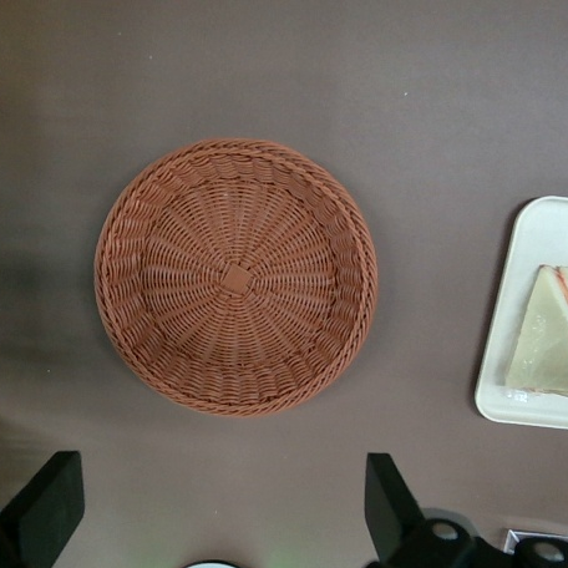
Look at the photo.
> fingertips to the reddish-brown wicker basket seen at (236, 274), forward component along the tool axis only? Answer in cm. Leave out the unit.
38.0
> How far is the reddish-brown wicker basket seen at (236, 274) displaced vertically from the end effector's aim, in the end effector frame? Answer in cm.
2.4 up
